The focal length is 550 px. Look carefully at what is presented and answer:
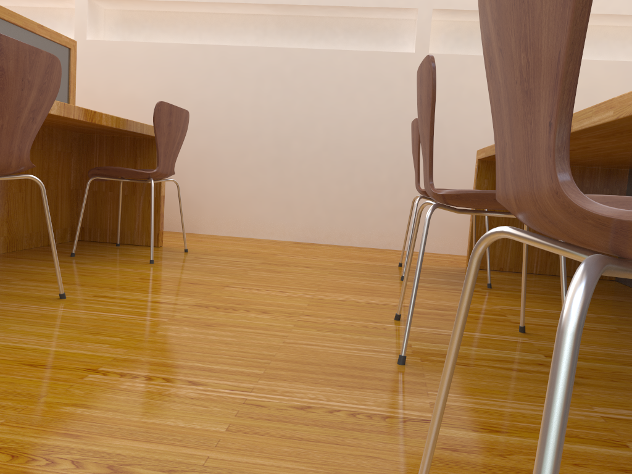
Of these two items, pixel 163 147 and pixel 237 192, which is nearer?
pixel 163 147

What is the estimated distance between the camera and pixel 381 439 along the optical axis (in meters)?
0.86

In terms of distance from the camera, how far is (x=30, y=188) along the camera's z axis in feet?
8.09

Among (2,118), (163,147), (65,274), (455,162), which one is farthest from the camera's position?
(455,162)

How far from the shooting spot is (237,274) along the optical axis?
2.19m

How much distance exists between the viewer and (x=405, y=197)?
3401 millimetres

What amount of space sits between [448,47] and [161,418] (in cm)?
321

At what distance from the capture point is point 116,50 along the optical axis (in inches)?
140

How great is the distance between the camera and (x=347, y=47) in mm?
3576

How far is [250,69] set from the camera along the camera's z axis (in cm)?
345

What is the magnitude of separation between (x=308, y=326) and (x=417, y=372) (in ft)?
1.29

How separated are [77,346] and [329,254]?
1.91m

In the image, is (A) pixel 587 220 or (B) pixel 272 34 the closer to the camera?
(A) pixel 587 220

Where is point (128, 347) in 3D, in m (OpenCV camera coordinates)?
(-0.42, 0.24, 1.22)

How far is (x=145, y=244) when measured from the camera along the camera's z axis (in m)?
2.84

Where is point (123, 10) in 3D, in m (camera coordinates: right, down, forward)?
(-1.31, -1.55, 3.74)

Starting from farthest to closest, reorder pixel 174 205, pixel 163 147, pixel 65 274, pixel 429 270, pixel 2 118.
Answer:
pixel 174 205 → pixel 429 270 → pixel 163 147 → pixel 65 274 → pixel 2 118

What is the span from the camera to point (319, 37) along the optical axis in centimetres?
359

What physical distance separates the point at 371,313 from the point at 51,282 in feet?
3.49

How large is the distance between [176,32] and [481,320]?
2975mm

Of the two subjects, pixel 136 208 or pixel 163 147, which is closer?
pixel 163 147

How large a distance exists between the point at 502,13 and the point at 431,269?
2357 millimetres

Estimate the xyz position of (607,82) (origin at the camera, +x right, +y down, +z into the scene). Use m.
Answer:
(1.70, -0.90, 3.20)
